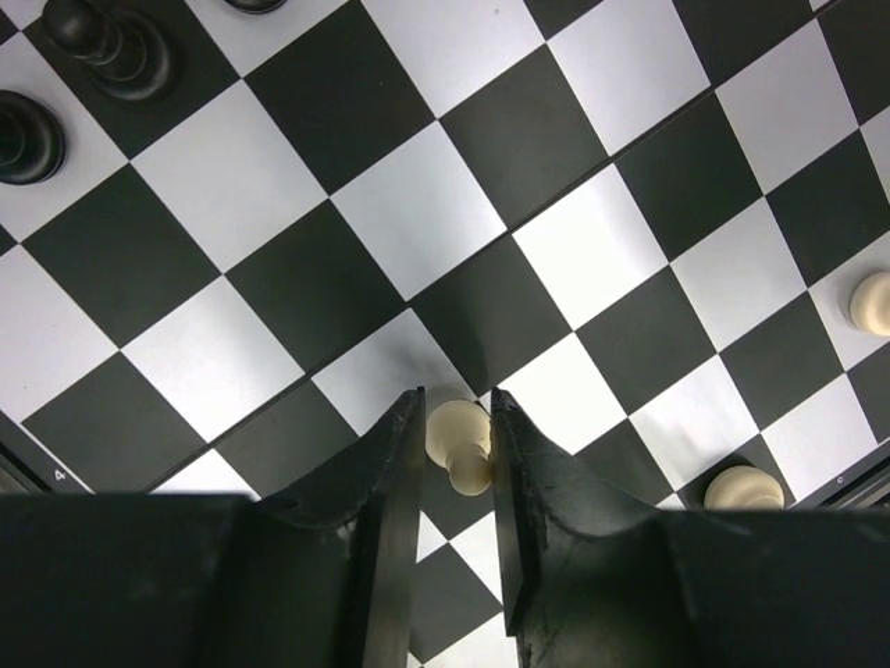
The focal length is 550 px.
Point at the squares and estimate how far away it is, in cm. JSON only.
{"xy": [419, 208], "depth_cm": 14.9}
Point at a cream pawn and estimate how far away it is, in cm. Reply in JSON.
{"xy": [460, 441], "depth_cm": 14.9}
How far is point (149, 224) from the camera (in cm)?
14.0
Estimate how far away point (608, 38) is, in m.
0.146
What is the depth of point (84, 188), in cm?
13.6
